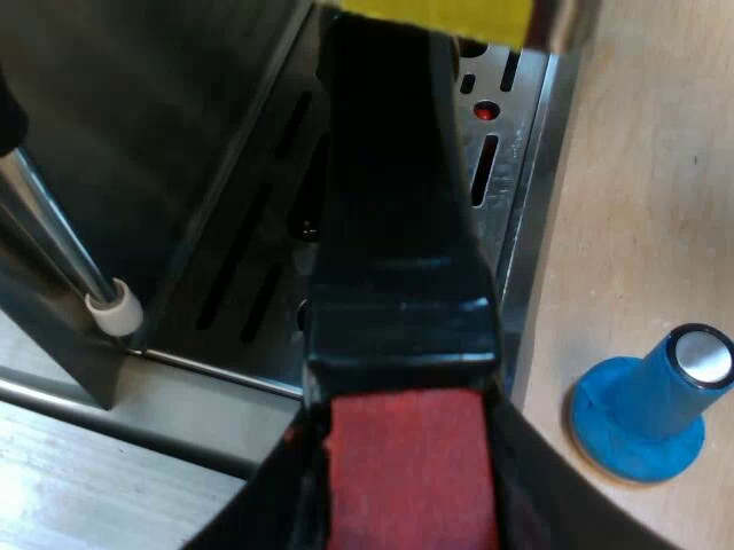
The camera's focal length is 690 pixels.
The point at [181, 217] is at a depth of 0.247m.
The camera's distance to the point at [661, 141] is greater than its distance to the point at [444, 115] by 0.244m.
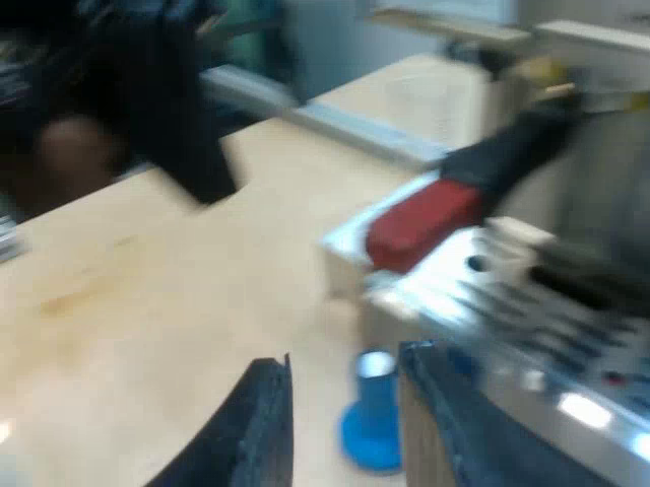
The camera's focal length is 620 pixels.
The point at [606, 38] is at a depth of 0.240m.
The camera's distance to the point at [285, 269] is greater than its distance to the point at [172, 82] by 0.290m.
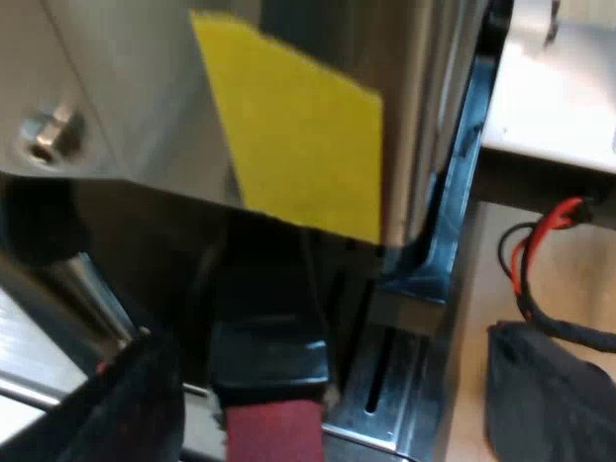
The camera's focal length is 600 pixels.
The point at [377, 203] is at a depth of 0.093m.
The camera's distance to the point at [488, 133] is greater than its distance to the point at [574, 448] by 0.084m.
